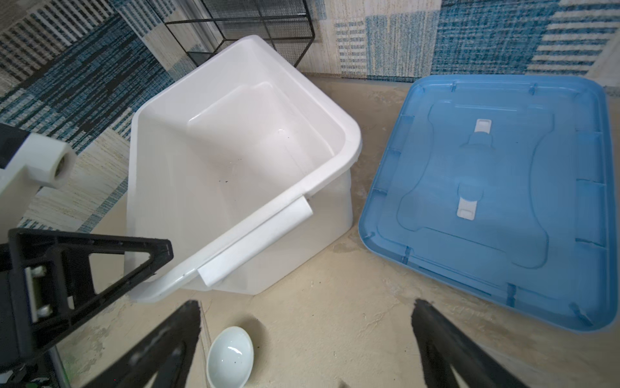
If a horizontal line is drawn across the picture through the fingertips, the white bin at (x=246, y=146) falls above it.
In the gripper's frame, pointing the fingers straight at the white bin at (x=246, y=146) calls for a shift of 121 millimetres to the left and 40 millimetres down.
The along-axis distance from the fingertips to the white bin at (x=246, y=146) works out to 388 millimetres.
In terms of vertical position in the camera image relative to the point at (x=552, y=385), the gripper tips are further up.
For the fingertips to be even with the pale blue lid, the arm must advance 174 millimetres.
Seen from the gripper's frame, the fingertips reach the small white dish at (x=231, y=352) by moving 97 millimetres to the left, 220 millimetres down and 108 millimetres forward.
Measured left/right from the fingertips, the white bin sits 121 millimetres to the left.
